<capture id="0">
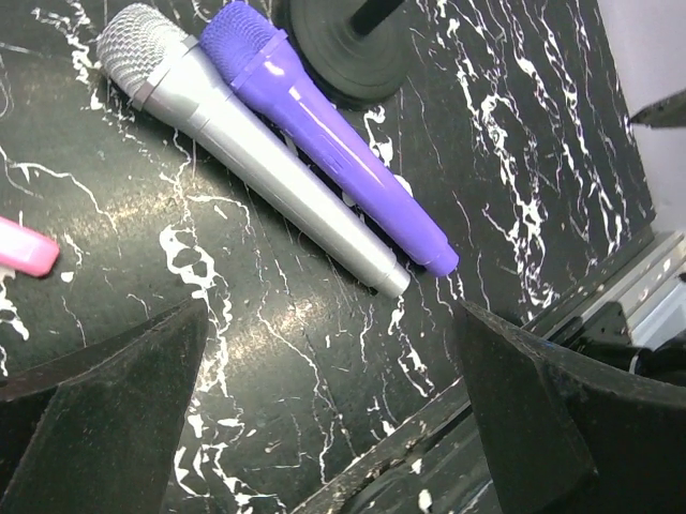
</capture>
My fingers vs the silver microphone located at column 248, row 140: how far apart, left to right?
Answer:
About 1.9 inches to the left, I think.
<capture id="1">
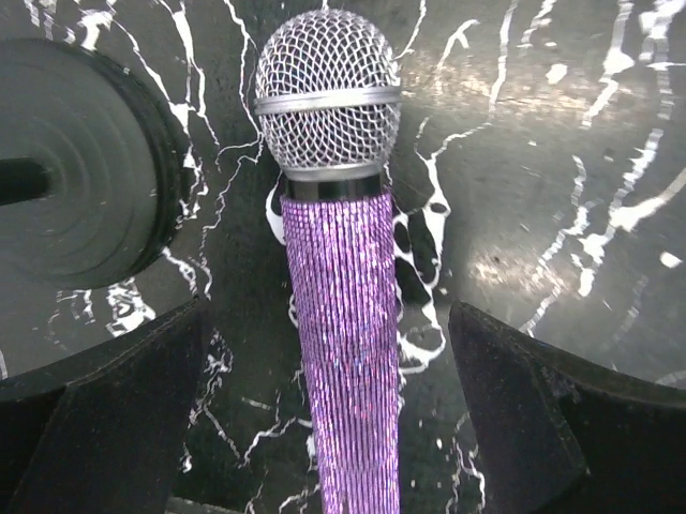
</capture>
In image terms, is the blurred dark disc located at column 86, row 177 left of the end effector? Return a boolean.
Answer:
True
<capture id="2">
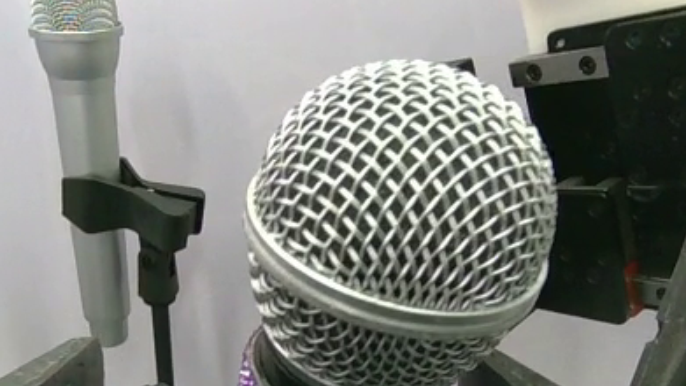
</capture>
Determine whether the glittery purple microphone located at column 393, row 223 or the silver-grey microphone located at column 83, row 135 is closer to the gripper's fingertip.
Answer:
The glittery purple microphone sits closer.
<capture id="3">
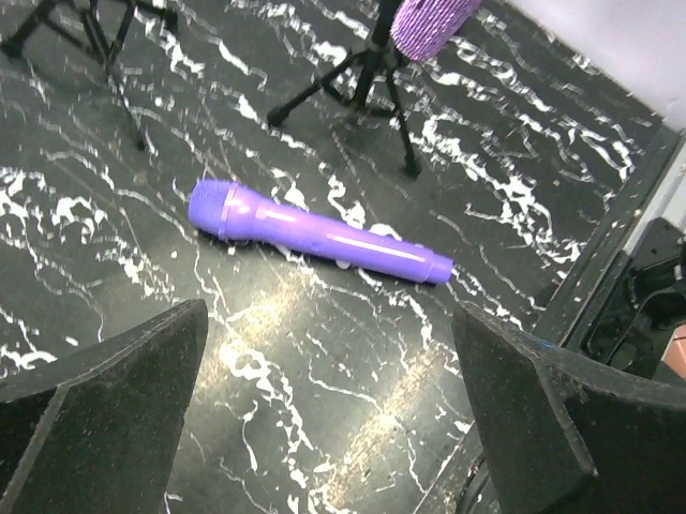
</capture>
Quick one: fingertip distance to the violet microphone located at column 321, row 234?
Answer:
approx 8.3 inches
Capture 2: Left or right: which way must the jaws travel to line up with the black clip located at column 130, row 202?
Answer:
Left for the black clip located at column 130, row 202.
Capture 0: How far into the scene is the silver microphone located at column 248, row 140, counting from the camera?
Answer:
9.4 inches.
